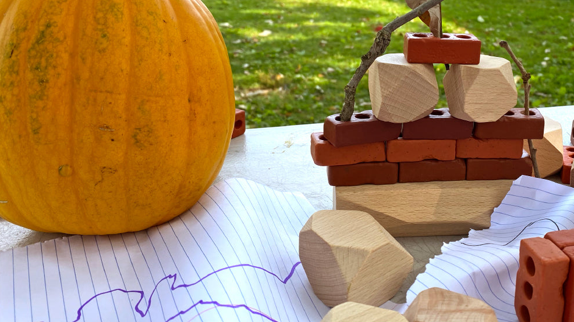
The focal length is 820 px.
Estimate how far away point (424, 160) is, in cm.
63.4
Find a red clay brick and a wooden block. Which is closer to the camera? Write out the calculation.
Red clay brick: pixel (540, 287), depth ≈ 49.2 cm
Wooden block: pixel (427, 204), depth ≈ 63.7 cm
Depths: 49.2 < 63.7
Closer: red clay brick
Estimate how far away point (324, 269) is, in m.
0.535
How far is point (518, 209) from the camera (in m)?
0.633
